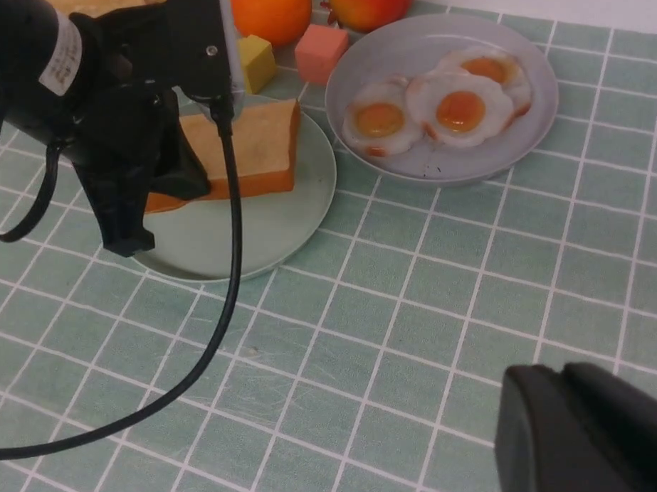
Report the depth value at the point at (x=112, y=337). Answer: around 47.0 centimetres
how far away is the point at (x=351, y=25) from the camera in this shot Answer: around 59.3 centimetres
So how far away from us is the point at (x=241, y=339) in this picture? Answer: around 45.9 centimetres
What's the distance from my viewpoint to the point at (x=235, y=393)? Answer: around 43.8 centimetres
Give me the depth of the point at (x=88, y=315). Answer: around 48.2 centimetres
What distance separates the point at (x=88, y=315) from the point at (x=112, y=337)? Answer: around 2.9 centimetres
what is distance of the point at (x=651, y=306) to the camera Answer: around 44.5 centimetres
